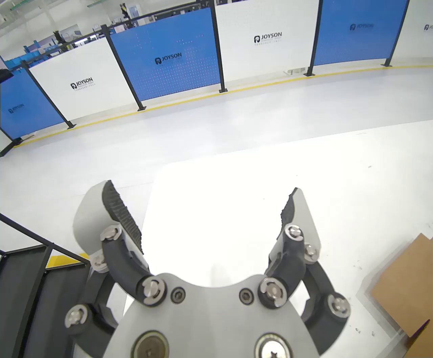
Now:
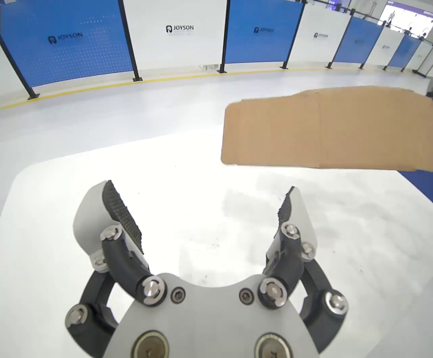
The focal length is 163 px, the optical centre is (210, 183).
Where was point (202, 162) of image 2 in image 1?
[327, 175]
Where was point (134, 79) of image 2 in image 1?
[220, 91]
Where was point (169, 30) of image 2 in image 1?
[257, 40]
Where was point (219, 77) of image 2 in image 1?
[305, 81]
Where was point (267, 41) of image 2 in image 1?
[365, 38]
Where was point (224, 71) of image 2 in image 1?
[311, 74]
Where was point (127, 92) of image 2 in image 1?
[214, 103]
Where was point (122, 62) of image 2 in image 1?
[211, 76]
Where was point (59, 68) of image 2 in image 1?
[162, 85]
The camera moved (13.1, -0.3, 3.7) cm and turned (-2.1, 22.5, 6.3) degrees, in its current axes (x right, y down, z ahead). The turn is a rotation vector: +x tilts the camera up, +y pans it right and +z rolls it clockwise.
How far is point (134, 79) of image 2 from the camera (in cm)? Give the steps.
In image 1: (220, 91)
Lens distortion: small
Without the rotation = (220, 91) rotated by (2.1, -22.5, -6.3) degrees = (142, 79)
Parallax in x = 142 - 134 = 8 px, too small to triangulate
Depth ~ 231.9 cm
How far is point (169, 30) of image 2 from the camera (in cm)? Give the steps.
In image 1: (257, 40)
Lens distortion: too large to triangulate
Depth ~ 206.4 cm
